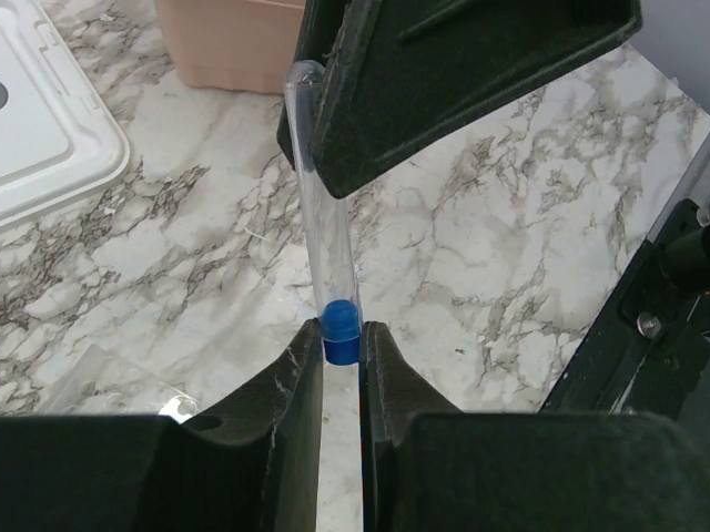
camera range to the point at (590, 294): 50 cm
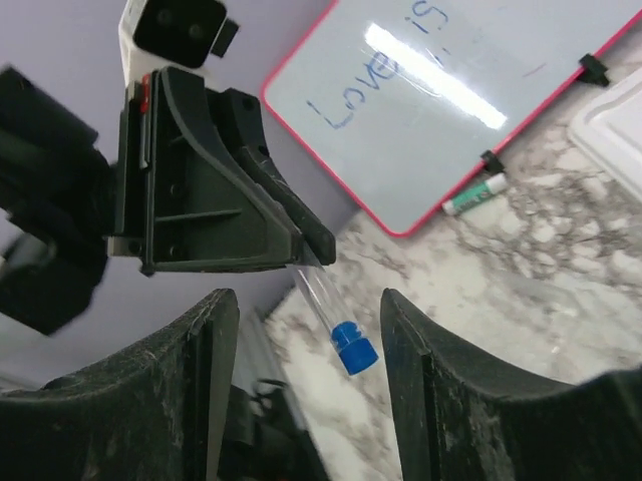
camera range to the point at (239, 448): 46 cm
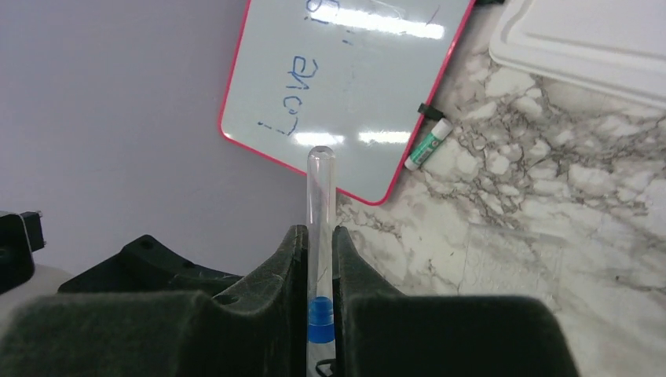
camera range to the point at (242, 68): 52 cm
